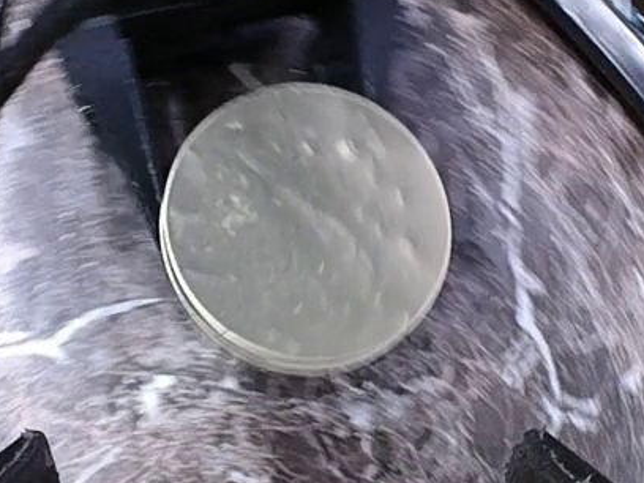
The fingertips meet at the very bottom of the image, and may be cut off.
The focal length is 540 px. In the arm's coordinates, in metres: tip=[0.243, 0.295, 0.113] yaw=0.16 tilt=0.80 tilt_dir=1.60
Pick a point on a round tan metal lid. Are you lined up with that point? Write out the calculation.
Round tan metal lid: at (305, 218)
Going straight down, the gripper lands at: (248, 426)
Offset right in the image ≈ 0.011 m
Offset up in the image ≈ 0.061 m
Image right, in the arm's axes = (cos(yaw), sin(yaw)) = (cos(0.16), sin(0.16)) = (0.987, 0.159)
Image up, in the arm's axes = (-sin(yaw), cos(yaw)) = (-0.159, 0.987)
Move = offset right × image right + offset up × image up = 0.011 × (0.987, 0.159) + 0.061 × (-0.159, 0.987) = (0.001, 0.062) m
Goal = tip + move = (0.243, 0.295) + (0.001, 0.062) = (0.244, 0.357) m
Length of the move = √(0.001² + 0.062²) = 0.062 m
Lined up (within 0.02 m)? 0.062 ≥ 0.02, so no
